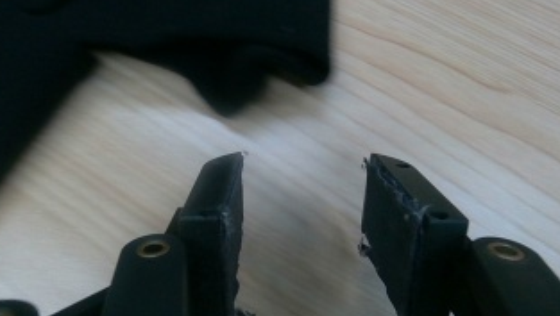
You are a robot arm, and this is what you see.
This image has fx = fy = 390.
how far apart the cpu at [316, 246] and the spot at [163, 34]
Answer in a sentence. I can't find the cpu in this picture.
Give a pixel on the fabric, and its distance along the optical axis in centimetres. [67, 36], 13.6 cm
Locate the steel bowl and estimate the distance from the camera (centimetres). This photo doesn't show any steel bowl.
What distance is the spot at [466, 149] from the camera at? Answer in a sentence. Seen from the camera, the spot at [466, 149] lies at a depth of 13.4 cm.
